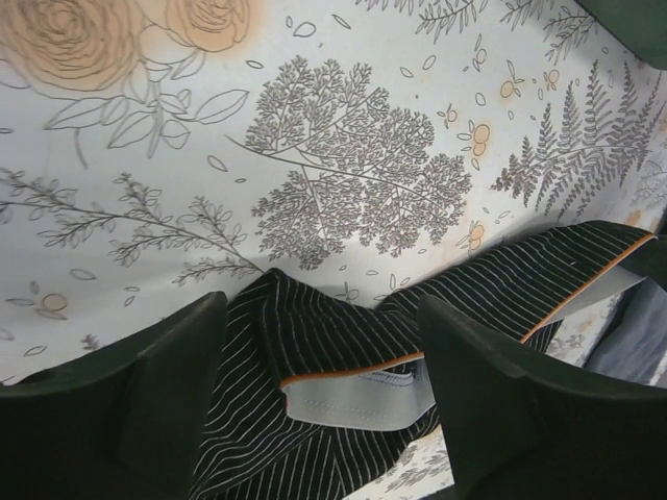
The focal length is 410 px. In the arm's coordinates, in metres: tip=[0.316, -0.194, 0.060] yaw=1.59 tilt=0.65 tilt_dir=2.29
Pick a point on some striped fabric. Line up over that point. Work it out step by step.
Striped fabric: at (293, 333)
Going straight down, the gripper lands at: (275, 257)
Error right in the image ≈ -0.007 m, after correcting for the viewing angle (in raw pixels, the point is right of the landing spot)
Error up in the image ≈ -0.019 m
Image right, in the arm's axes = (cos(yaw), sin(yaw)) = (cos(1.59), sin(1.59)) = (-0.019, 1.000)
Image up, in the arm's axes = (-sin(yaw), cos(yaw)) = (-1.000, -0.019)
Move = error right · image right + error up · image up = -0.007 · (-0.019, 1.000) + (-0.019) · (-1.000, -0.019) = (0.019, -0.007) m
New position = tip + move = (0.316, -0.194) + (0.019, -0.007) = (0.335, -0.201) m
Length of the move = √(0.019² + (-0.007)²) = 0.02025 m
Lined up before moving (within 0.02 m)? 0.02025 ≥ 0.02, so no
